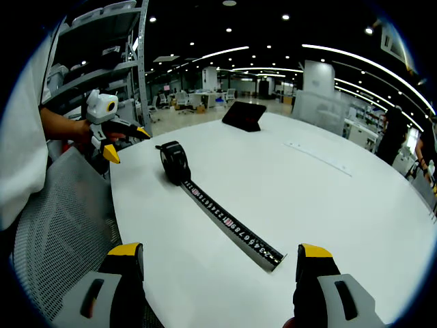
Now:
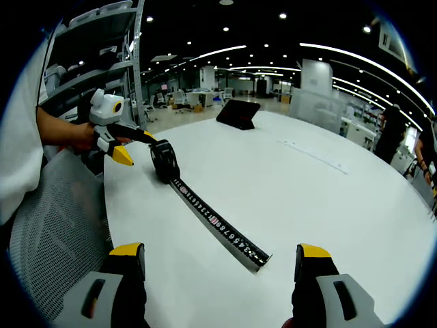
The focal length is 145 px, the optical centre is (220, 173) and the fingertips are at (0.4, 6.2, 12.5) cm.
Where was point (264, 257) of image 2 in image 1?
[279, 257]
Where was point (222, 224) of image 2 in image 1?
[237, 226]
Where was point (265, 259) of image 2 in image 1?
[280, 259]
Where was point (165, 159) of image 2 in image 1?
[177, 161]
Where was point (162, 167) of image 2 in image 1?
[171, 169]
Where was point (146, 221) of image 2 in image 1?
[157, 223]
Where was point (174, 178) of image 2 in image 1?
[185, 180]
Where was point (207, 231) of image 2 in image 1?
[220, 233]
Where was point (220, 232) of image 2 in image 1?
[236, 234]
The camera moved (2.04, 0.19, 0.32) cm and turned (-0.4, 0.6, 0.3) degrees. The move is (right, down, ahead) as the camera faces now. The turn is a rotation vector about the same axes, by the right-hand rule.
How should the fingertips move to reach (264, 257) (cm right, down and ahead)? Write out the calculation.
In image 1: (279, 257)
Lens distortion: too large to triangulate
Depth by eye ≈ 16.1 cm
Right of the camera ≈ 5.8 cm
Down from the camera ≈ 11.0 cm
From the fingertips = (right, down, depth) − fingertips = (5.8, 11.0, 16.1) − (0.4, 6.2, 12.5) = (5.4, 4.8, 3.6) cm
Between the fingers? no
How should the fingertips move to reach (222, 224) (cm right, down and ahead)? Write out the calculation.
In image 1: (237, 226)
Lens distortion: small
Without the rotation = (237, 226) rotated by (0.4, -0.6, -0.3) degrees = (236, 225)
Parallax in x = 236 − 222 = 14 px
Pixels from centre = 236 − 220 = 16 px
Depth = (focal length × move right − pixels from centre × move ahead) / parallax = (145 × 2.04 − 16 × 0.32) / 14 = (295.8 − 5.12) / 14 = 290.68 / 14 = 20.8 cm
Right of the camera ≈ 0.2 cm
Down from the camera ≈ 7.6 cm
From the fingertips = (right, down, depth) − fingertips = (0.2, 7.6, 20.8) − (0.4, 6.2, 12.5) = (-0.2, 1.4, 8.3) cm
Between the fingers? no
